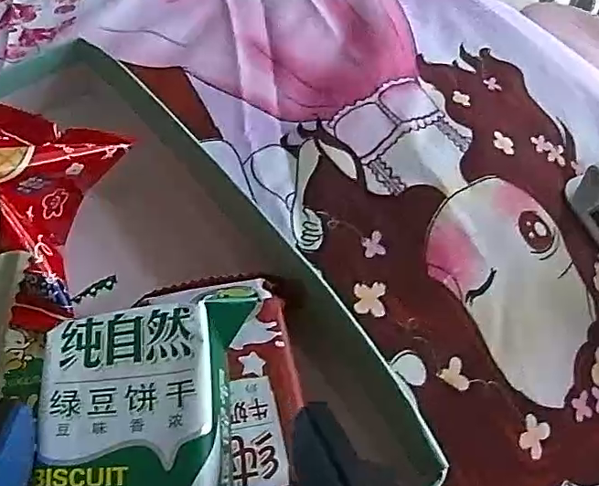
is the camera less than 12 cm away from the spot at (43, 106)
no
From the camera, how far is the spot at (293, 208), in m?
approx. 0.216 m
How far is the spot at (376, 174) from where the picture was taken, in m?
approx. 0.227 m
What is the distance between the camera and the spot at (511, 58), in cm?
approx. 29.4 cm
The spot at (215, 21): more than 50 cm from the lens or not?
no
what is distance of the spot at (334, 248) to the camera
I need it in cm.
approx. 20.5 cm
